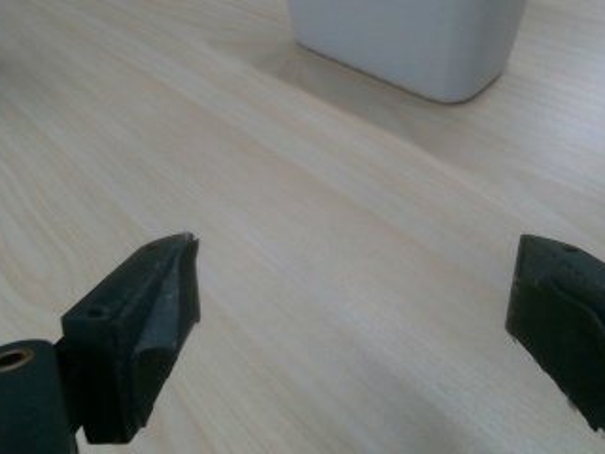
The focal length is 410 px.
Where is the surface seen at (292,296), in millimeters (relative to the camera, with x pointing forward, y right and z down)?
(179, -4, 30)

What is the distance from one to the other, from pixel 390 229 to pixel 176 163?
0.419 feet

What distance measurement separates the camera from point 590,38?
0.862ft

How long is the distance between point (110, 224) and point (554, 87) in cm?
26.4

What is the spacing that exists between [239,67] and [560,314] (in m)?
0.265

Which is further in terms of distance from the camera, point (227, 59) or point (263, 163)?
point (227, 59)

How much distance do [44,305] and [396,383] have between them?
160 mm

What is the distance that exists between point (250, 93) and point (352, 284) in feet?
0.505

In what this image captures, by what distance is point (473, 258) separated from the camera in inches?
7.05

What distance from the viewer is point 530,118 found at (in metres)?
0.225

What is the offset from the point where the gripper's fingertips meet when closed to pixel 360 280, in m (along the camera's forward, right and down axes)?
(0.067, 0.013, 0.017)

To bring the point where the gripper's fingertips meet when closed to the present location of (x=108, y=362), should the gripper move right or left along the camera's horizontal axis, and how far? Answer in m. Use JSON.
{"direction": "left", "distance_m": 0.043}

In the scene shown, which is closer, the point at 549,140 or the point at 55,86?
the point at 549,140

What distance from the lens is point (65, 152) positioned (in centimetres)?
25.6

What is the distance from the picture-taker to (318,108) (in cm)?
25.1

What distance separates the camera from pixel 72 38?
0.341m

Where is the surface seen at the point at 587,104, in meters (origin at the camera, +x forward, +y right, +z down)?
(0.227, 0.162, -0.069)

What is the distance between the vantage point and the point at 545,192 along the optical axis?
0.640 feet

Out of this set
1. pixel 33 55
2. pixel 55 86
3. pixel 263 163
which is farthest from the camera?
pixel 33 55

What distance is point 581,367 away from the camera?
7.3cm

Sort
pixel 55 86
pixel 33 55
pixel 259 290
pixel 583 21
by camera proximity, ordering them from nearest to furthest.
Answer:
1. pixel 259 290
2. pixel 583 21
3. pixel 55 86
4. pixel 33 55

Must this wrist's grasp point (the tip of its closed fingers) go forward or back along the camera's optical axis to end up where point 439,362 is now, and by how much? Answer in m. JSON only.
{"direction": "forward", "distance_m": 0.043}

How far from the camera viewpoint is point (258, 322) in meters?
0.174

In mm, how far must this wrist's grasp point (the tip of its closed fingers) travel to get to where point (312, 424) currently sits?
75

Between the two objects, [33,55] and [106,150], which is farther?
[33,55]

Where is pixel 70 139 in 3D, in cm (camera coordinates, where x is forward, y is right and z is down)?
(26.3, -14.6, -5.6)

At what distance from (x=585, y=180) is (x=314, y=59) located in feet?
0.596
